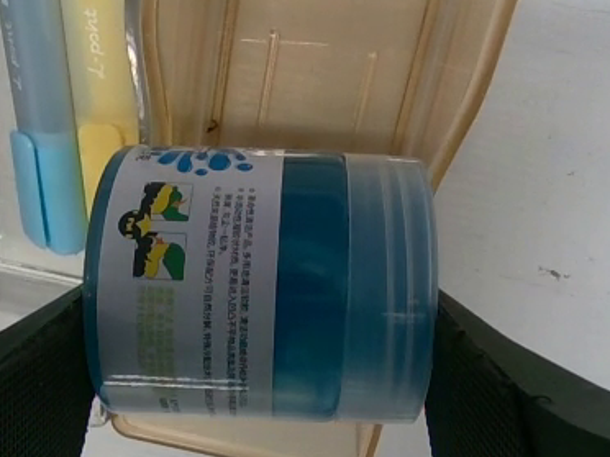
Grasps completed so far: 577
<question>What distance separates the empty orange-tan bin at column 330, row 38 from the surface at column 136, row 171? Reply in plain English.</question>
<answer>About 3.8 inches.</answer>
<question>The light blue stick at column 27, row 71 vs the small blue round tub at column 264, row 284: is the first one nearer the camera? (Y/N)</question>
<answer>N</answer>
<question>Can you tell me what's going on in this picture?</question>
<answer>A gripper's dark jaws are on either side of a blue tub with a clear lid and a printed label, above a tan plastic tray, with two pens off to one side.</answer>
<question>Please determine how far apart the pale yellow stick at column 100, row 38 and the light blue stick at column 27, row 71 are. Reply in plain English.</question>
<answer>They're about 1.0 inches apart.</answer>
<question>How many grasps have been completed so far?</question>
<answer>577 grasps</answer>
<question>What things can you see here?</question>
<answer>A blue labelled tub with a clear lid, a tan plastic tray, a light blue pen, a yellow pen, dark gripper jaws and a pale surface.</answer>
